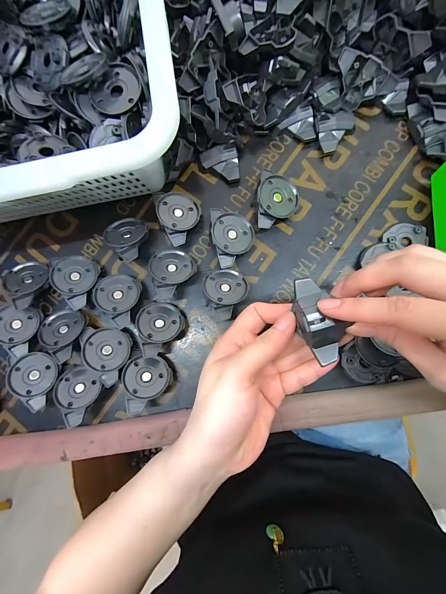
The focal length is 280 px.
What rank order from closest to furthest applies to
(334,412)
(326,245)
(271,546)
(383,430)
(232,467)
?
(232,467) < (271,546) < (334,412) < (326,245) < (383,430)

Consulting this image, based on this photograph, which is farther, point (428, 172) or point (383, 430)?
point (383, 430)

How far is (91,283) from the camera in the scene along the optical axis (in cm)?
28.1

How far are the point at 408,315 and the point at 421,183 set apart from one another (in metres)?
0.205

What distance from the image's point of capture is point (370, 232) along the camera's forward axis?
10.97 inches

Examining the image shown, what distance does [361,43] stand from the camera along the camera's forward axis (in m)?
0.275

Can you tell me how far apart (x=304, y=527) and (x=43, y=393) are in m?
0.262

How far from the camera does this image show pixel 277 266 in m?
0.284

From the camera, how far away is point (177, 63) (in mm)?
275

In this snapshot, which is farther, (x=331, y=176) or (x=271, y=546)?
(x=331, y=176)

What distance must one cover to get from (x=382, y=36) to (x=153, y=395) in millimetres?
403

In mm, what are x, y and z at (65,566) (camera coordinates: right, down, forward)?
(-134, 230, 237)

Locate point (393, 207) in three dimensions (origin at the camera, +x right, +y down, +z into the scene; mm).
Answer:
(170, -90, 279)

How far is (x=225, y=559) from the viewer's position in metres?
0.212

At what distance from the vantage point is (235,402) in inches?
6.79

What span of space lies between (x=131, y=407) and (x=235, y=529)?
13.3 cm

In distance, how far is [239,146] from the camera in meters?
0.289

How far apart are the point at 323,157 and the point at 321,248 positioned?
99mm

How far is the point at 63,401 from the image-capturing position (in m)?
0.255

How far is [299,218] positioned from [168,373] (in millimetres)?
203

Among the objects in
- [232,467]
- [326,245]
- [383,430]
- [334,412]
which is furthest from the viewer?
[383,430]

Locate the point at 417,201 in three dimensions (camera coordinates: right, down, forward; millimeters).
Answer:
(195, -96, 278)

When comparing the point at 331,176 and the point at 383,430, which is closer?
the point at 331,176
